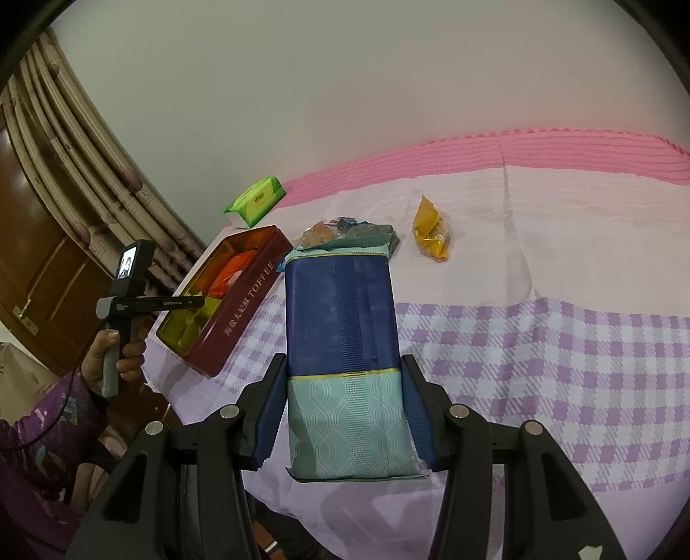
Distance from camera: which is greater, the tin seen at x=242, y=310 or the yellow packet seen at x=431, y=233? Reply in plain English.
Between the tin seen at x=242, y=310 and the yellow packet seen at x=431, y=233, the one lying at greater depth is the tin.

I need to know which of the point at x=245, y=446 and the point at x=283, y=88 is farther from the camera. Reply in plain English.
Between the point at x=245, y=446 and the point at x=283, y=88, the object deeper in the scene is the point at x=283, y=88.

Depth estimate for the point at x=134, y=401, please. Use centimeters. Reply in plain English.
The depth of the point at x=134, y=401 is 98.9 centimetres.

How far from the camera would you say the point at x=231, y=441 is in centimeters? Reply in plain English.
The estimated depth of the point at x=231, y=441 from the camera is 6.4 centimetres.

